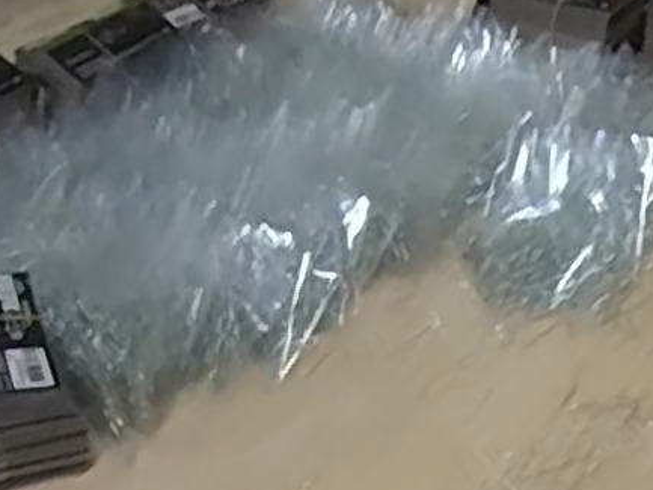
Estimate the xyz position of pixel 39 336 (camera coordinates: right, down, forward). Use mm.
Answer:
(-134, 43, 482)

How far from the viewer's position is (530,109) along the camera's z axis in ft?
2.217

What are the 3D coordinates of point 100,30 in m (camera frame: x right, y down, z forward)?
(-0.161, -0.152, 0.746)

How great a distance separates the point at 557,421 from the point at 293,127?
0.263 meters

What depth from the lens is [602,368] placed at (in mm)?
542

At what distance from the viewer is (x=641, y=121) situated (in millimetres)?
644

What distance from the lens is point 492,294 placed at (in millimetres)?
593

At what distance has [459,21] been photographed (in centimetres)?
79.4

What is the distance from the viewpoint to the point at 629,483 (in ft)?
1.571

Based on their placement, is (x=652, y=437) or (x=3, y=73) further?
(x=3, y=73)

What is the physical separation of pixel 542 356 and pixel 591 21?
0.277m

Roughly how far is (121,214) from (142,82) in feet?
0.500

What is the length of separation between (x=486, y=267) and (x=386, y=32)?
243 millimetres

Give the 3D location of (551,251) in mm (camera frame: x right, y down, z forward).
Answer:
(127, 4, 601)

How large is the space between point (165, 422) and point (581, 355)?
0.219 m

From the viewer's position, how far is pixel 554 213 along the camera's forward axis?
2.021ft

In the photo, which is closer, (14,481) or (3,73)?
(14,481)

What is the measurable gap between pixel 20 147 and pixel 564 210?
1.114 ft

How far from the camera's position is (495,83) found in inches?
27.75

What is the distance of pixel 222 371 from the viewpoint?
1.766 ft
